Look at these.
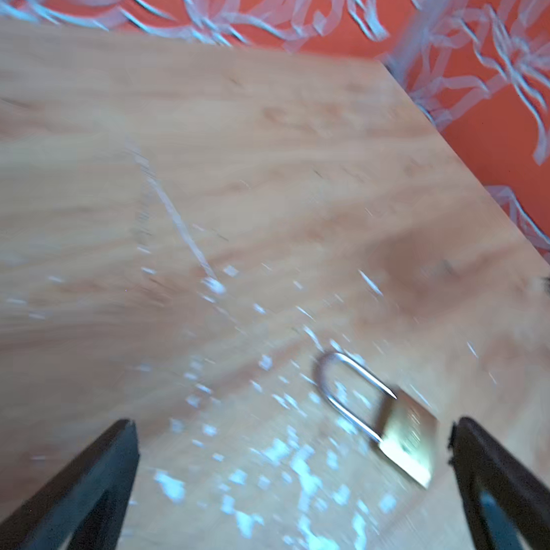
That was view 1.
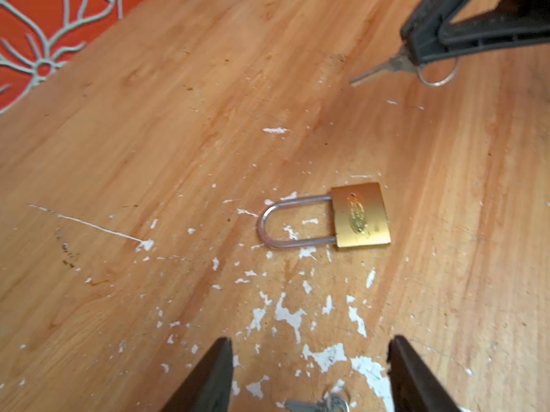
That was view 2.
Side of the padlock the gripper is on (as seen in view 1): left
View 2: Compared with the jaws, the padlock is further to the right in the image.
